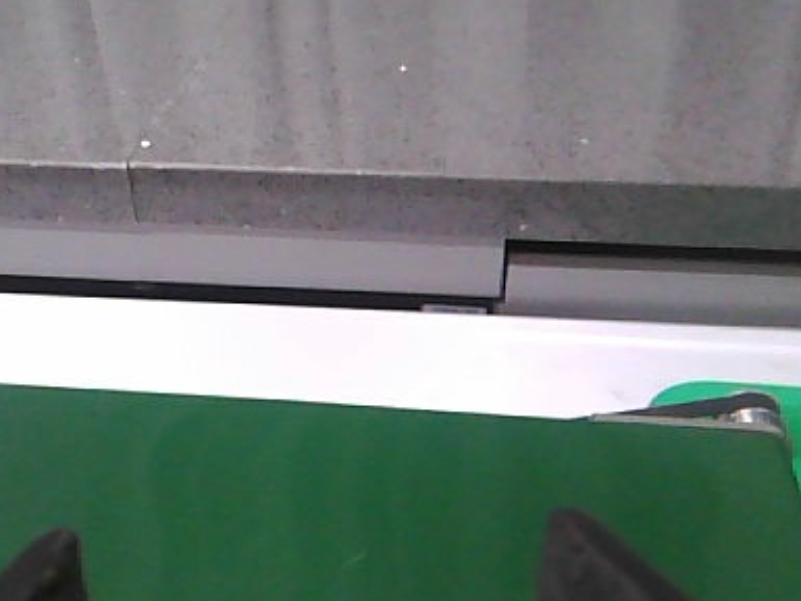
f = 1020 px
measured fingertip distance to the green conveyor belt near (269, 531): 10.8in.
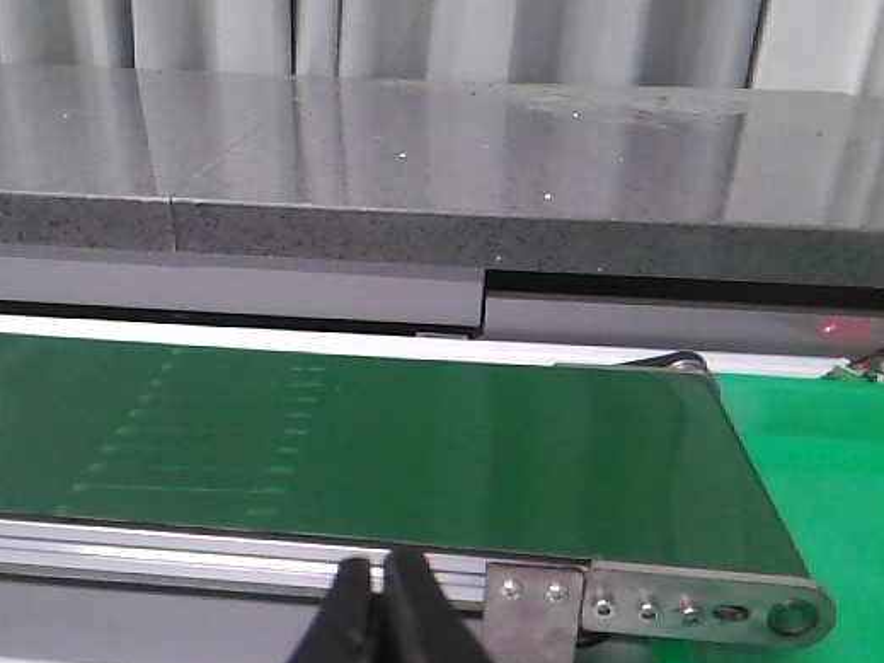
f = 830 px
measured fingertip distance to the green tray near (825, 512): 15.2in.
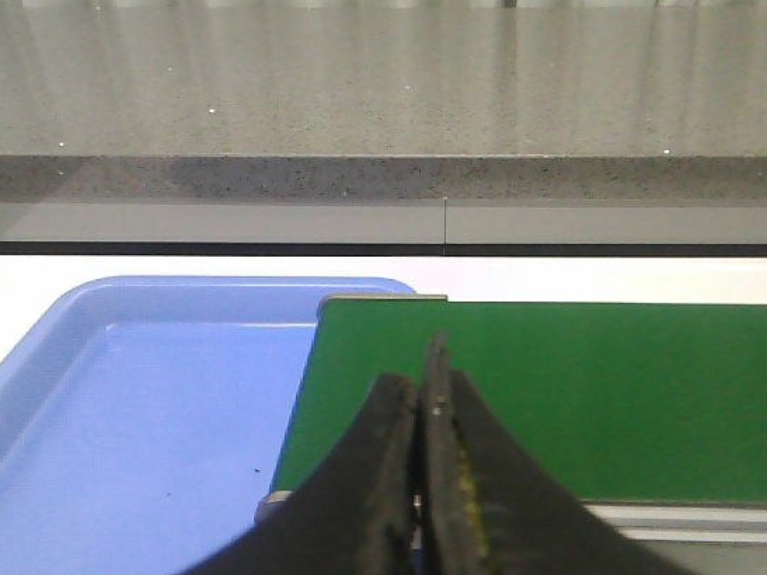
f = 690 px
measured fingertip distance to the blue tray near (139, 431): 13.8in.
